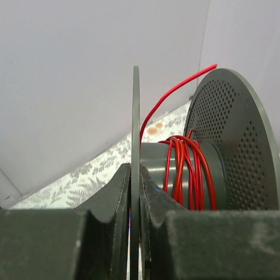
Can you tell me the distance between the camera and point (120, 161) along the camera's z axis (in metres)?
0.806

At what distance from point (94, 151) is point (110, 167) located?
9.0 cm

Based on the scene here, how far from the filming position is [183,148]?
0.164 m

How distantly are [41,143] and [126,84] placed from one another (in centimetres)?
31.9

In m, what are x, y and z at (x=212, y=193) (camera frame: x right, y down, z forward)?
(0.049, 0.036, 0.156)

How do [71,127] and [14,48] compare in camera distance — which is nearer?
[14,48]

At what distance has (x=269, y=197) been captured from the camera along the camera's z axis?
0.366 ft

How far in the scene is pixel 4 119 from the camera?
0.559 m

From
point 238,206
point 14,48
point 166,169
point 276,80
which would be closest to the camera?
point 238,206

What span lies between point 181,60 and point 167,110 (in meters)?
0.210

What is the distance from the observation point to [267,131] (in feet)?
0.380

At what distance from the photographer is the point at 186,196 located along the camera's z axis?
158 millimetres

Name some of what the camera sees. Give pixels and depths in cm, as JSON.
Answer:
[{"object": "grey spool", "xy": [136, 117], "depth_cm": 11.8}, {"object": "perforated flange", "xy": [234, 140], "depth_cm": 14.6}]

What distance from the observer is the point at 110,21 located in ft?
1.924

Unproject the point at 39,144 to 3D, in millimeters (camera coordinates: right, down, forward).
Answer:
(-297, 15, 668)

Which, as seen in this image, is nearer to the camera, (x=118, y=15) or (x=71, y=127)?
(x=118, y=15)

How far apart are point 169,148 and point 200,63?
2.750 feet

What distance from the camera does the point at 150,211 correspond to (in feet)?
0.249
